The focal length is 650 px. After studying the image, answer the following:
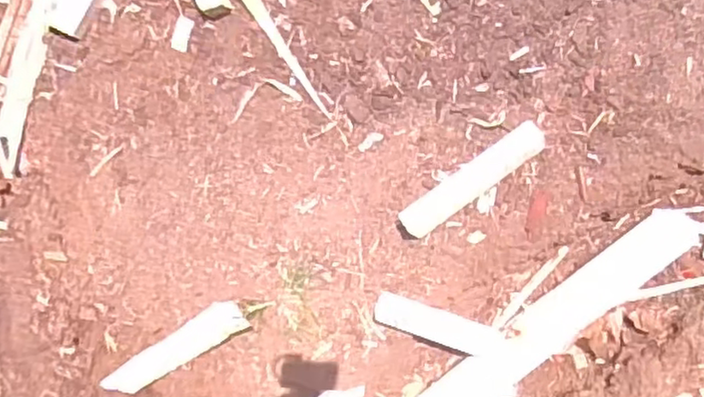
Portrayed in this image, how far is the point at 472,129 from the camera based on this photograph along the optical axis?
3.957 feet

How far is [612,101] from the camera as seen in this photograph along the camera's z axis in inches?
45.16

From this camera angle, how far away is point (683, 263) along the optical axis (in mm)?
1244

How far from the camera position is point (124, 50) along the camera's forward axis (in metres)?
1.399

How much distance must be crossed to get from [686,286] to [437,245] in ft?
1.674

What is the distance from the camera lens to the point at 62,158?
54.85 inches

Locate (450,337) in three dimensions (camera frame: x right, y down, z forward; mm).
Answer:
(196, 270, 1285)

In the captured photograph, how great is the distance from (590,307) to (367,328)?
452mm

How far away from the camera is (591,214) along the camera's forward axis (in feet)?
3.957

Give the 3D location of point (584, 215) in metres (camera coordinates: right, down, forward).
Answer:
(0.444, 0.033, 1.201)

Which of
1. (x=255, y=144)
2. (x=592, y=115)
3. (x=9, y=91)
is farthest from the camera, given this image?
(x=9, y=91)

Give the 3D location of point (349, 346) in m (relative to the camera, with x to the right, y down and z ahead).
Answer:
(0.001, 0.276, 1.268)

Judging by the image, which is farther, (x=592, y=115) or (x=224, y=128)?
(x=224, y=128)

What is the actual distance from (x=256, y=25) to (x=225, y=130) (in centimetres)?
21.8

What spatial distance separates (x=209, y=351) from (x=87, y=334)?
313 millimetres

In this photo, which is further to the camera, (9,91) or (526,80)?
(9,91)

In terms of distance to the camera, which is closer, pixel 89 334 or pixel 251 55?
pixel 251 55

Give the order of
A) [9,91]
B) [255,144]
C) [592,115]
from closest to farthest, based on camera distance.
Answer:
1. [592,115]
2. [255,144]
3. [9,91]

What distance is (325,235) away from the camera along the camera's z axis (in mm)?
1251

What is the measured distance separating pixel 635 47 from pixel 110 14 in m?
1.057

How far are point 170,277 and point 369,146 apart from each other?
457mm

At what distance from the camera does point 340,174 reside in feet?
4.064

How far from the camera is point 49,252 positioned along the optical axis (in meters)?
1.437
